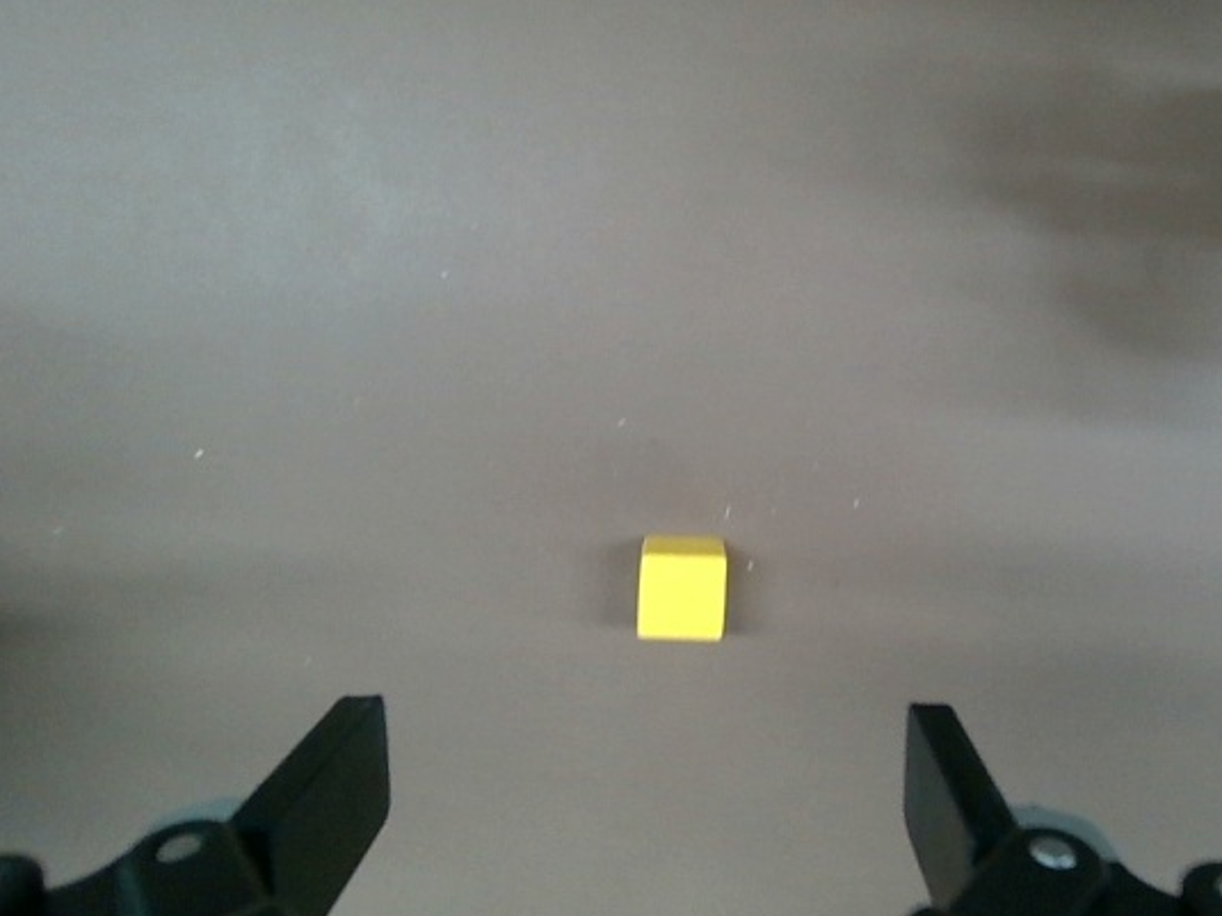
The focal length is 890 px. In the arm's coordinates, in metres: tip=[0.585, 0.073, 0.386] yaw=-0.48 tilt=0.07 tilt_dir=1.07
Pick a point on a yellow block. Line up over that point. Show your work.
Yellow block: at (679, 588)
Spot straight below the gripper: (690, 468)
Error right in the picture ≈ -0.007 m
Error up in the picture ≈ -0.063 m
Picture right, in the arm's axes = (cos(yaw), sin(yaw)) = (cos(-0.48), sin(-0.48)) = (0.887, -0.462)
Picture up, in the arm's axes = (-sin(yaw), cos(yaw)) = (0.462, 0.887)
Move = error right × picture right + error up × picture up = -0.007 × (0.887, -0.462) + (-0.063) × (0.462, 0.887) = (-0.035, -0.053) m
Goal = tip + move = (0.585, 0.073) + (-0.035, -0.053) = (0.550, 0.020) m
Distance to move = √((-0.035)² + (-0.053)²) = 0.064 m
Lined up before moving (within 0.02 m)? 0.064 ≥ 0.02, so no
